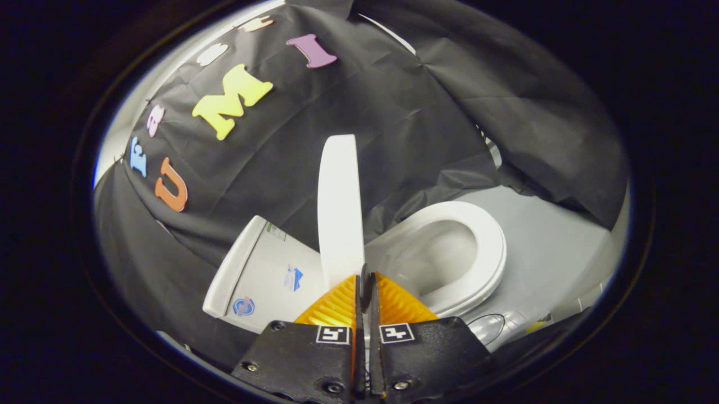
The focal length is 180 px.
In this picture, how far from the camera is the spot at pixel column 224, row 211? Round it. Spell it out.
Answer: eighty-two centimetres
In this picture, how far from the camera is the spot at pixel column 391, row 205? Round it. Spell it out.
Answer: one hundred twenty centimetres
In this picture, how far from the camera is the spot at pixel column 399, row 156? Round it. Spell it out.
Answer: one hundred six centimetres
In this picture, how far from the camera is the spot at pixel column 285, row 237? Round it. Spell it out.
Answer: fifty-one centimetres
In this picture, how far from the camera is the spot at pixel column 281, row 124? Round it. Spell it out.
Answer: seventy-five centimetres
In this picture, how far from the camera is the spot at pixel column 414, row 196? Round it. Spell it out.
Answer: one hundred eighteen centimetres
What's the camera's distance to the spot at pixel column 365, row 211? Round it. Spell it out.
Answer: one hundred nineteen centimetres
